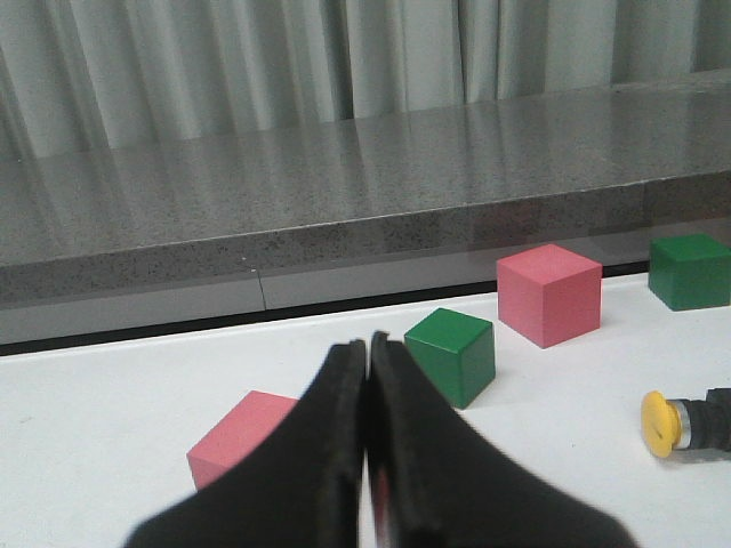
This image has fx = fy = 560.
1. Farther one, the point at <460, 360> or the point at <629, 313>?
point at <629, 313>
2. Q: distance between the point at <539, 501> and the point at <460, 360>? [cm]
33.3
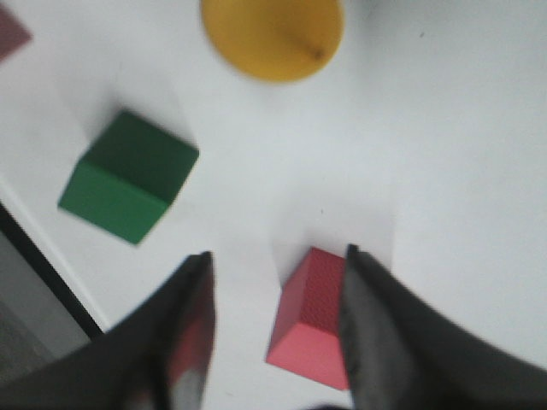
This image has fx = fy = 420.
3. Farther one, the point at <469, 17> or the point at <222, 220>?
point at <222, 220>
4. Q: distance between the point at <10, 137> and the point at <49, 38>? [cm]
8.7
